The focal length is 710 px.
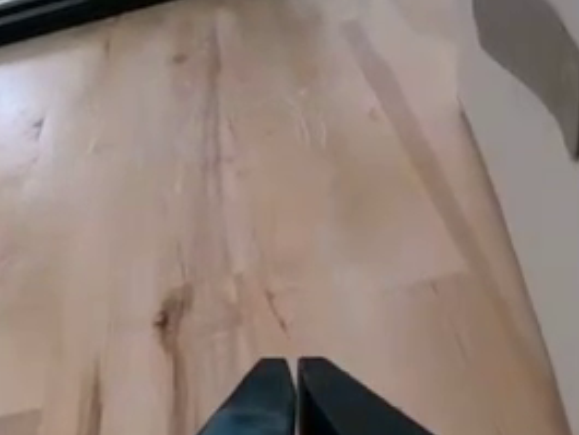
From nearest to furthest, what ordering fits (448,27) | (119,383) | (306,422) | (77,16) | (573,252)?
(306,422)
(573,252)
(119,383)
(448,27)
(77,16)

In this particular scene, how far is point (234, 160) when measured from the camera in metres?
0.404

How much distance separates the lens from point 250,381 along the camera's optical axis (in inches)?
3.64

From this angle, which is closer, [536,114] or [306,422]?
[306,422]

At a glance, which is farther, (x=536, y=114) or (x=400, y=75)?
(x=400, y=75)

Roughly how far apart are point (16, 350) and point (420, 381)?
0.560 ft

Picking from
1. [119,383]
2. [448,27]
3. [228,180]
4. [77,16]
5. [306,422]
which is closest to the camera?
[306,422]

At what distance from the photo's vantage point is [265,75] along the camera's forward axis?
1.624ft

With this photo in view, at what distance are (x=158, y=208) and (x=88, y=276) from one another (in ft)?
0.194

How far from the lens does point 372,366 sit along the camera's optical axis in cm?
25.9

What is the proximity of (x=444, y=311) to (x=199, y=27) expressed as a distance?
0.402m

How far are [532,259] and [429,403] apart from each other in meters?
0.063

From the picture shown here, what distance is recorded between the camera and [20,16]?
67.4 cm

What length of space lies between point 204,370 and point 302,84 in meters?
0.251

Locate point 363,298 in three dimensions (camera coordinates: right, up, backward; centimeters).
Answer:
(2.9, -3.3, -29.0)

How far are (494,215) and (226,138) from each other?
171 millimetres

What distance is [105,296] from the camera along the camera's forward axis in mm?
318

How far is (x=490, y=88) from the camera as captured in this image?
297 mm

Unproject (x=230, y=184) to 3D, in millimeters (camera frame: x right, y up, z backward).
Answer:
(-32, 17, -382)

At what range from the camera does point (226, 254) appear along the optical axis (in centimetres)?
33.1

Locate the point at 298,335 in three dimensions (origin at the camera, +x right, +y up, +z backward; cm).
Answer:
(0.3, -4.7, -27.8)

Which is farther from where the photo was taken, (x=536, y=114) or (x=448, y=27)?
(x=448, y=27)

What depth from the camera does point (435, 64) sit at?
45.9 cm
